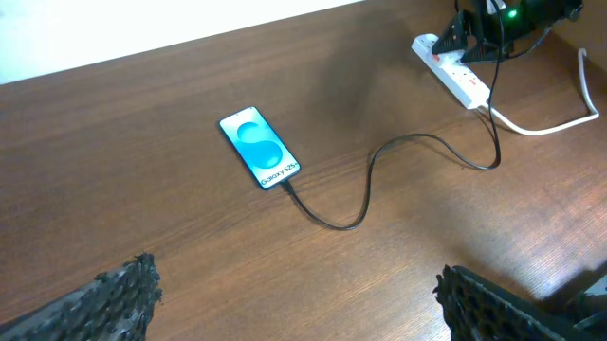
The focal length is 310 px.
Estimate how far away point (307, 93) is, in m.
0.607
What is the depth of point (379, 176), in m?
0.534
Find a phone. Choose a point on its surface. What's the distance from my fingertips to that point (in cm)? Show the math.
Where the fingertips would meet: at (301, 280), depth ≈ 9.5 cm
Phone: at (268, 159), depth ≈ 51.7 cm
Ahead = object depth - fingertip depth = 51.7 - 9.5 = 42.2 cm
Right of the fingertips ≈ -5.8 cm
Down from the fingertips ≈ -5.3 cm
Total distance = √(ahead² + right² + down²) = √(42.2² + (-5.8)² + (-5.3)²) = 42.9 cm
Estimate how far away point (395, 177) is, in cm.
53.6
